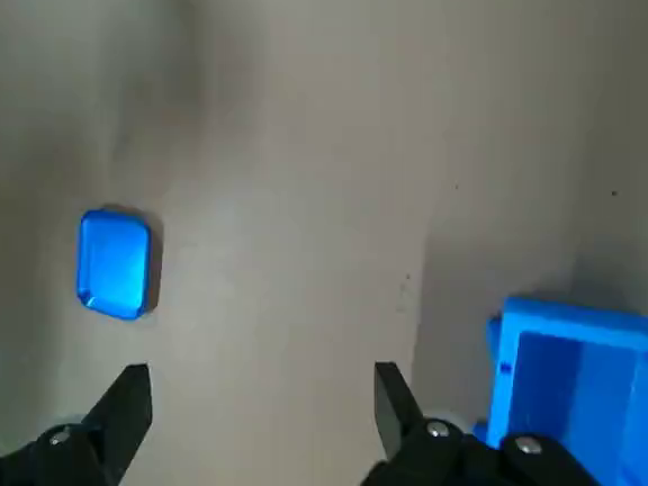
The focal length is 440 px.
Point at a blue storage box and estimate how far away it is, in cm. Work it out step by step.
Pixel: (114, 239)
Edge pixels: (111, 316), (116, 211)
Span in the image = sqrt((116 - 111)^2 + (316 - 211)^2) = 105 px
Physical span ≈ 10.9 cm
Depth = focal length * physical span / span in the image = 440 * 10.9 / 105 = 45.7 cm
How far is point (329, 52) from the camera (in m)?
0.360
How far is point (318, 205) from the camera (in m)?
0.377
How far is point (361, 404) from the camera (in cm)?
38.2
